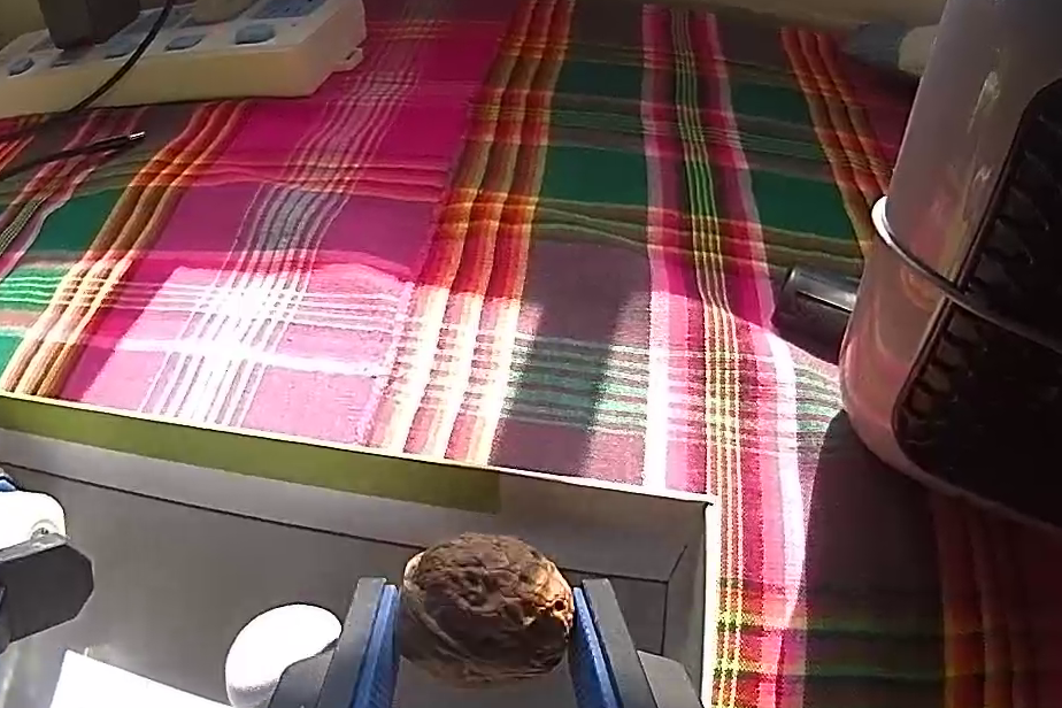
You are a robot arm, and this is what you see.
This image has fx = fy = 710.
- If a laser pointer held at the jar put its dot on the brown walnut, in which direction across the image was it shining, left or right?
- right
- If the jar were mistakenly moved to exactly where the brown walnut is, would it shift to the right or left?
- right
